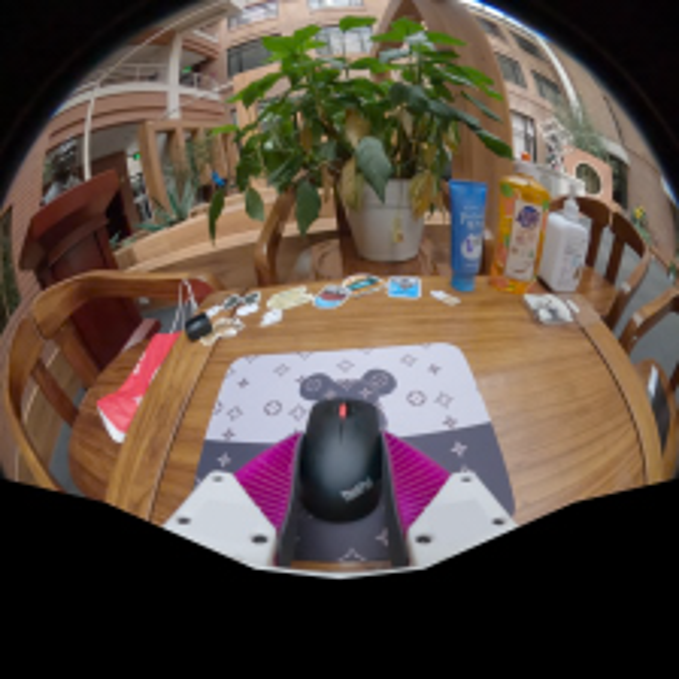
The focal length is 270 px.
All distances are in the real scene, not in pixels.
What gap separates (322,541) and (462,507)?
11.4 centimetres

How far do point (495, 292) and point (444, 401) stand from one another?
0.232m

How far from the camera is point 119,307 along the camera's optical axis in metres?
1.122

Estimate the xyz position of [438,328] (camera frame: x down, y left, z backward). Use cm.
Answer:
(-1.1, -11.6, -29.9)

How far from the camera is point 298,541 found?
0.461 feet

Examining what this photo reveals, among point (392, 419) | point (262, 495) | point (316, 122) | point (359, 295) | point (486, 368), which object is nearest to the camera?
point (262, 495)

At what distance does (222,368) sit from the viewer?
0.284 metres

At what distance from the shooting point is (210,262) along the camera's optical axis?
4.501 feet

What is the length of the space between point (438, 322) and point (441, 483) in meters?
0.238

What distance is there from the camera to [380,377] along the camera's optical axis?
25.1 cm

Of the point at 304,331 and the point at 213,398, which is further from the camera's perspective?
the point at 304,331

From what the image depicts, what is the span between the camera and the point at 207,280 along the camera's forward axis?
541 millimetres

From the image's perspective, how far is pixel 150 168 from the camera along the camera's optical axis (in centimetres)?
324.1

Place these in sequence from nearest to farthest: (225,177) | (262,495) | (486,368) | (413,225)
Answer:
(262,495) < (486,368) < (413,225) < (225,177)

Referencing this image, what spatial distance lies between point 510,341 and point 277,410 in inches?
10.61

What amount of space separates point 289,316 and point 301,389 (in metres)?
0.129

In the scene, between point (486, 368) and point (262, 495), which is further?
point (486, 368)

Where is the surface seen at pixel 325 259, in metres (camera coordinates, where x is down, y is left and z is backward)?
(-0.283, 0.050, -0.918)

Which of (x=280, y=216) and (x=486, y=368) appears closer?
(x=486, y=368)

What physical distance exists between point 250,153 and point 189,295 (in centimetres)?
53.1

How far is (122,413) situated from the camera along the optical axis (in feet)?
1.230

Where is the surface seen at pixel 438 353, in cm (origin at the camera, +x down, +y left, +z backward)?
(1.5, -10.3, -26.7)

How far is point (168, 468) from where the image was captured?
0.187m
